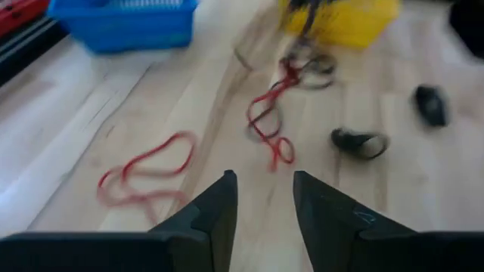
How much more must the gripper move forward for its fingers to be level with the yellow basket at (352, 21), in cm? 24.3 centimetres.
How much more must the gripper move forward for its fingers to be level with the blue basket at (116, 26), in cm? 19.9 centimetres.
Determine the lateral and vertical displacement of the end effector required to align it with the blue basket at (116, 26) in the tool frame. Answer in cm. 15.2 centimetres to the left; 8.1 centimetres up.
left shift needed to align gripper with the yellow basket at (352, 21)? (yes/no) No.
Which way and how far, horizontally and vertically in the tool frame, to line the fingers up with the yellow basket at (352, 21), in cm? 12.5 centimetres to the right; 8.9 centimetres up.
